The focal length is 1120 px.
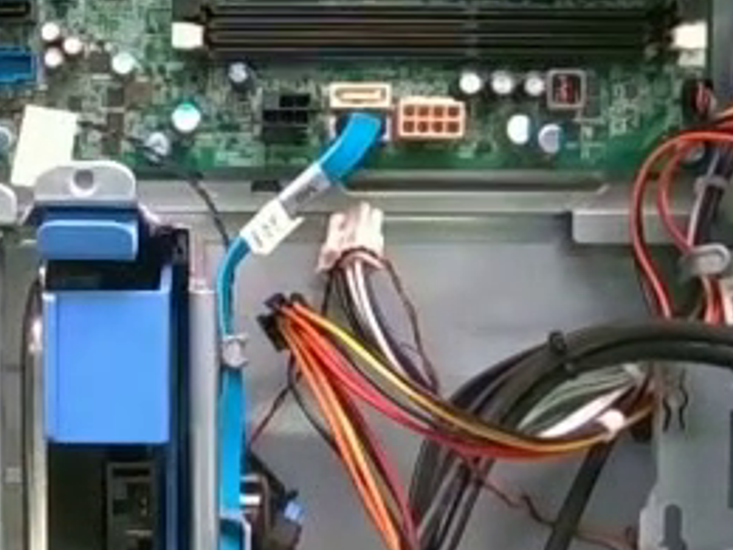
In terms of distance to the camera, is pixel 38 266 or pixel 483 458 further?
pixel 483 458

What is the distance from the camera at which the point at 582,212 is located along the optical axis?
352 millimetres

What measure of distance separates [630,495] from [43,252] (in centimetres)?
23.8

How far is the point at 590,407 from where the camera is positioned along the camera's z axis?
311 millimetres

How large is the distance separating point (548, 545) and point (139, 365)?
19.4 centimetres

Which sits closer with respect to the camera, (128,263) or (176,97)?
(128,263)

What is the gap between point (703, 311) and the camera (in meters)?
0.328

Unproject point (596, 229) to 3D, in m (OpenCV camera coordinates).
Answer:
(0.069, -0.013, 0.350)

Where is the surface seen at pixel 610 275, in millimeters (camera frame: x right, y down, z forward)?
(74, 0, 358)

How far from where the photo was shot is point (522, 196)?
353 mm

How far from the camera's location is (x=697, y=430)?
12.07 inches

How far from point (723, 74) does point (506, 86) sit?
7.0 cm

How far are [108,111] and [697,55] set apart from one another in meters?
0.176

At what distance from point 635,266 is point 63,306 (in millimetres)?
215

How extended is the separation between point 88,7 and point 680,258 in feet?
0.616

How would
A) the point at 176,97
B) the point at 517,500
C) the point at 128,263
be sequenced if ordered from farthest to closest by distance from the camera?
the point at 517,500 > the point at 176,97 > the point at 128,263

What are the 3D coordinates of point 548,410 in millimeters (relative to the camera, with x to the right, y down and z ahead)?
(53, 40, 337)

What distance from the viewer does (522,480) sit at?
357 millimetres

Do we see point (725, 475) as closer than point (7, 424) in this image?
No

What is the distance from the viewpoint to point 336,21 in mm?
331

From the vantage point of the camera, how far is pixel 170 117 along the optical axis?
32.9 cm

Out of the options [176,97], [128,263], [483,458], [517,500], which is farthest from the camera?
[517,500]

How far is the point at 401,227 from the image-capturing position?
347 mm
